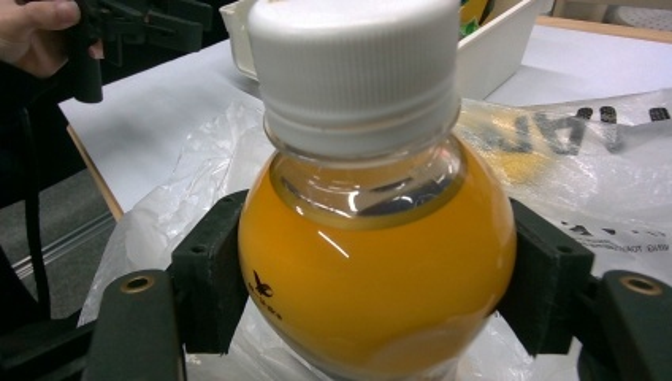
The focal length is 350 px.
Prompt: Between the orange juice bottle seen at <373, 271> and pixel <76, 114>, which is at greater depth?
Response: Pixel <76, 114>.

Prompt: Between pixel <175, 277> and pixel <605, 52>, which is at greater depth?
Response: Pixel <605, 52>.

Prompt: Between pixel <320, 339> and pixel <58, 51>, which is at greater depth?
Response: Pixel <58, 51>.

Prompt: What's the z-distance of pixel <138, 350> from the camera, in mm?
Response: 51 millimetres.

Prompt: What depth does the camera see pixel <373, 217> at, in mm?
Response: 62 millimetres.

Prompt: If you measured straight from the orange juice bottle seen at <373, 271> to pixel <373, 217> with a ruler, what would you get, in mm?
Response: 9 millimetres.

